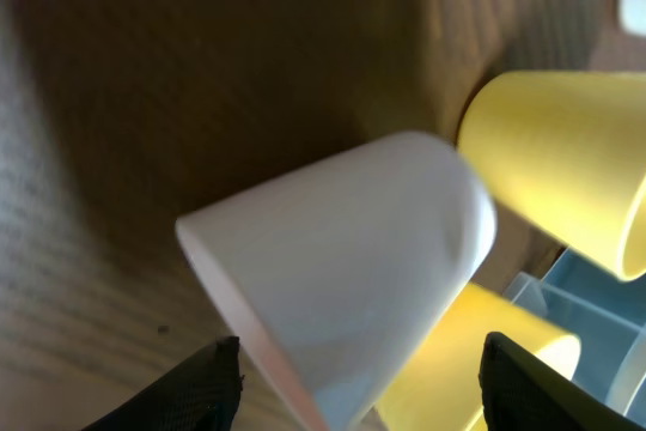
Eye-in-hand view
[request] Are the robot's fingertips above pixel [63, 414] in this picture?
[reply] Yes.
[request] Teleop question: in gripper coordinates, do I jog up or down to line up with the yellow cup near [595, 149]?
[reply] Go up.
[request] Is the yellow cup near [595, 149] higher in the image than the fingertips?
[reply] Yes.
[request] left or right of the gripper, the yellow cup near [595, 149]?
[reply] Right, judging by the image.
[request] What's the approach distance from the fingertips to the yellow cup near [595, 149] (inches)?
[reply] It's 2.1 in.
